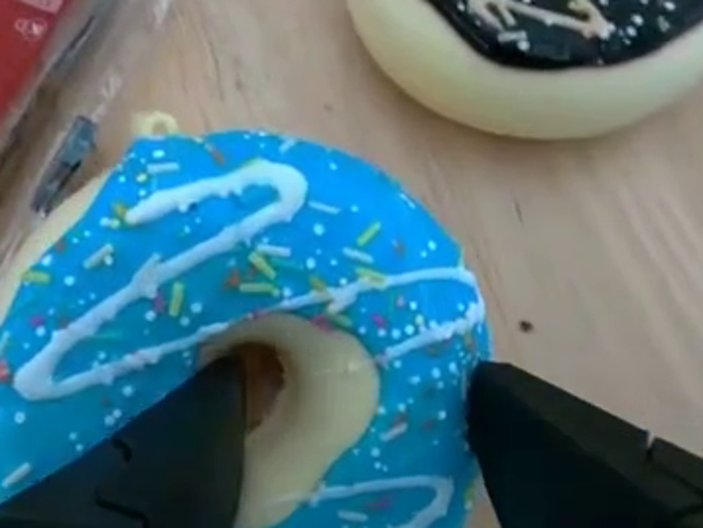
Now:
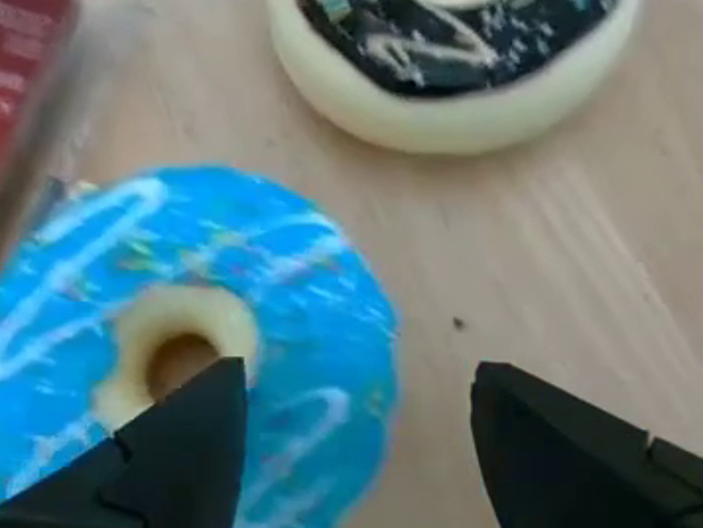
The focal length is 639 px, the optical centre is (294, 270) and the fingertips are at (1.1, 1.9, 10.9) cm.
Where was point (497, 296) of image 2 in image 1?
[570, 301]
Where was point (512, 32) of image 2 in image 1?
[631, 4]
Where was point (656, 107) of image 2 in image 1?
out of view
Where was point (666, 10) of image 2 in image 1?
out of view
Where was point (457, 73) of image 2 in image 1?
[566, 43]
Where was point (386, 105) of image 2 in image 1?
[480, 72]
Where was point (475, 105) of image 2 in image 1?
[578, 82]
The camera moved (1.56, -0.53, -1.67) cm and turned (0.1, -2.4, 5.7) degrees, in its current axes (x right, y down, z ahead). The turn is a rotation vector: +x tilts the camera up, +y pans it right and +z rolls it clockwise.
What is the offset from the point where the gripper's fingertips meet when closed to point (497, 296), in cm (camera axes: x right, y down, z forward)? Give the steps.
Same point in image 1: (570, 301)
Lens distortion: small
Corrected for the turn = (570, 301) rotated by (-0.1, 2.4, -5.7) degrees = (604, 273)
Parallax in x = 604 - 497 = 107 px
Pixels from centre = 604 - 294 = 310 px
Depth = (focal length * move right - pixels from centre * move ahead) / parallax = (639 * 1.56 - 310 * (-1.67)) / 107 = (996.84 - (-517.7)) / 107 = 1514.54 / 107 = 14.2 cm
Right of the camera = (x - centre x) * depth / focal length = (497 - 294) * 14.2 / 639 = 4.5 cm
Down from the camera = (y - centre y) * depth / focal length = (296 - 270) * 14.2 / 639 = 0.6 cm
From the fingertips = (right, down, depth) - fingertips = (4.5, 0.6, 14.2) - (1.1, 1.9, 10.9) = (3.4, -1.3, 3.3) cm
Would the fingertips close on that exact spot? no
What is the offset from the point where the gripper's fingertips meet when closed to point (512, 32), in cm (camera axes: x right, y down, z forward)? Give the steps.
Same point in image 1: (631, 4)
Lens distortion: small
Corrected for the turn = (631, 4) rotated by (-0.1, 2.4, -5.7) degrees = (637, -35)
Parallax in x = 637 - 512 = 125 px
Pixels from centre = 637 - 294 = 343 px
Depth = (focal length * move right - pixels from centre * move ahead) / parallax = (639 * 1.56 - 343 * (-1.67)) / 125 = (996.84 - (-572.81)) / 125 = 1569.65 / 125 = 12.6 cm
Right of the camera = (x - centre x) * depth / focal length = (512 - 294) * 12.6 / 639 = 4.3 cm
Down from the camera = (y - centre y) * depth / focal length = (32 - 270) * 12.6 / 639 = -4.7 cm
From the fingertips = (right, down, depth) - fingertips = (4.3, -4.7, 12.6) - (1.1, 1.9, 10.9) = (3.2, -6.6, 1.7) cm
Would the fingertips close on that exact spot? no
